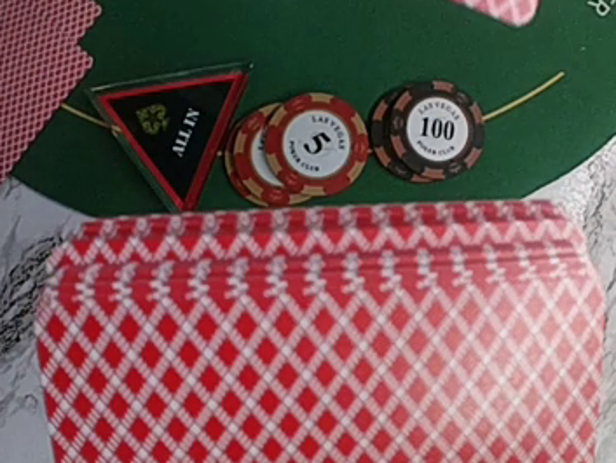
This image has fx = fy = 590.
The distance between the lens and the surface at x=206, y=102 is 22.7cm.
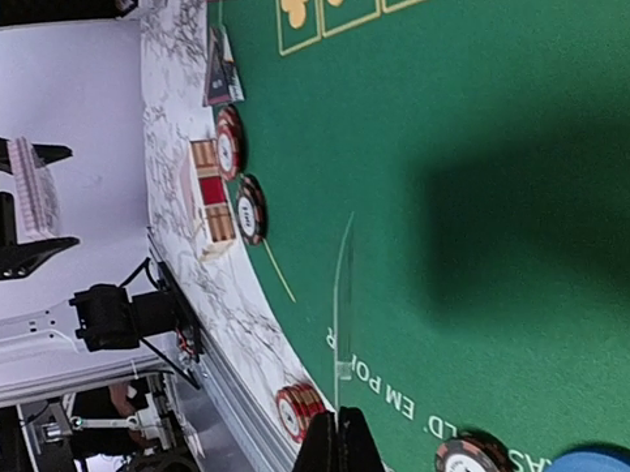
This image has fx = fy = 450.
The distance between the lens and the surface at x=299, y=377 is 29.7cm.
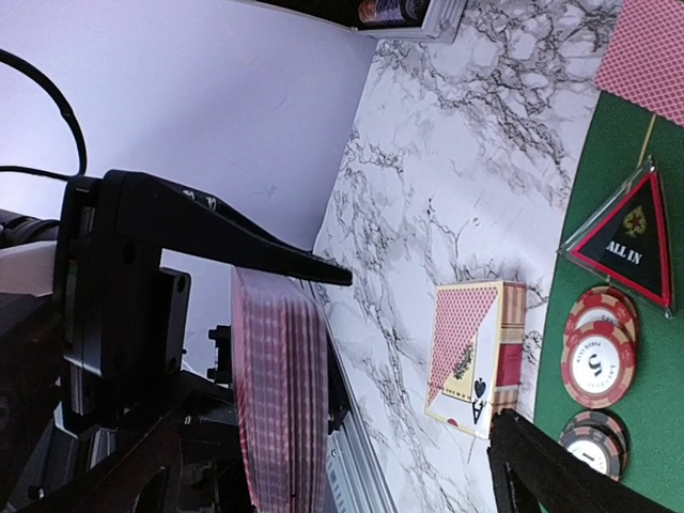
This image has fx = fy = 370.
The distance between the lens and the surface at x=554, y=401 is 15.7cm.
